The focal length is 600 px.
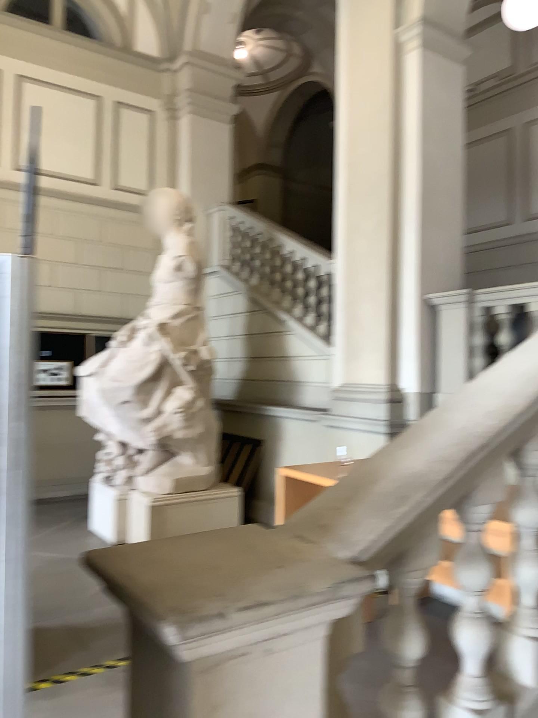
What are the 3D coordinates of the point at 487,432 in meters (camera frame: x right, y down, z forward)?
(0.56, 0.21, 1.52)

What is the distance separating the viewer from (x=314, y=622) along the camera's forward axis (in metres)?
1.13

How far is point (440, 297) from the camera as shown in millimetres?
4820

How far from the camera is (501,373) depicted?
184 centimetres

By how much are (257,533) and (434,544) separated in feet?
1.45

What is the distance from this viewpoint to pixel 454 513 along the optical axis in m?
1.56

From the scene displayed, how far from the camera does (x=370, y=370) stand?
495cm

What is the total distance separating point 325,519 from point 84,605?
3.19m

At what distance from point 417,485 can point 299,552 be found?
0.35 m

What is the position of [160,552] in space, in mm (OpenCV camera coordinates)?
(-225, 419, 1246)

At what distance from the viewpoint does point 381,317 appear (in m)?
4.97

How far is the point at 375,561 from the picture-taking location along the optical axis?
1.36 m

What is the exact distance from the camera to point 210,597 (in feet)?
3.32

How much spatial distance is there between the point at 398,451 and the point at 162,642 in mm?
838

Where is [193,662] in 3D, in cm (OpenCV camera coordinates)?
(-13, 53, 102)

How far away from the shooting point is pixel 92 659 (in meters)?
3.42
